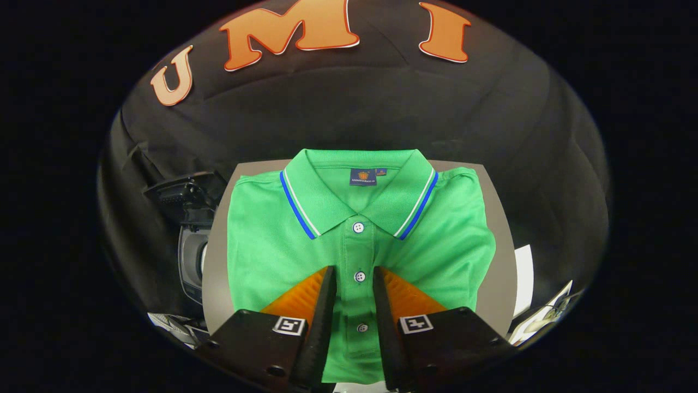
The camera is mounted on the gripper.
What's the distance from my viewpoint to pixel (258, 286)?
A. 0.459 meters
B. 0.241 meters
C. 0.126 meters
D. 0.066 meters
C
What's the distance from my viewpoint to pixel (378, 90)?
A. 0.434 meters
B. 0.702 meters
A
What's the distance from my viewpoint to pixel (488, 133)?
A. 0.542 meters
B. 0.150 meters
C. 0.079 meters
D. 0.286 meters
A
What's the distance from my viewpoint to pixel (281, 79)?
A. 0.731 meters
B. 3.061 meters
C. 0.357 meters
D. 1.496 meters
C
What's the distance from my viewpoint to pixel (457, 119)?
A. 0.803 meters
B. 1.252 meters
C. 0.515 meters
C
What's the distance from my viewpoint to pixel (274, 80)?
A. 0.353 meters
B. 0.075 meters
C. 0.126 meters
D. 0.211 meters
A
